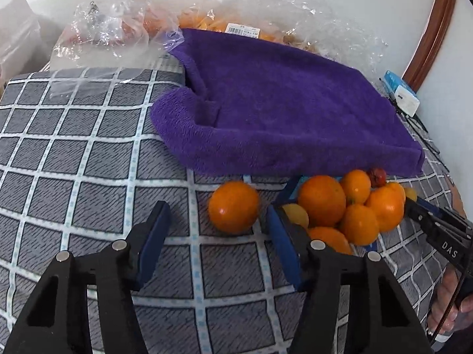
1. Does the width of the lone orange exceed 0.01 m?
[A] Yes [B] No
[A]
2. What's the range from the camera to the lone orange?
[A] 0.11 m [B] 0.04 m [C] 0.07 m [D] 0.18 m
[A]
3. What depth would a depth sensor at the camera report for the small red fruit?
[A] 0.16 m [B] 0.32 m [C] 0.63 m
[A]
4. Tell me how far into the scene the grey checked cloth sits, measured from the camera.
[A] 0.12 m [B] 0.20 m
[A]
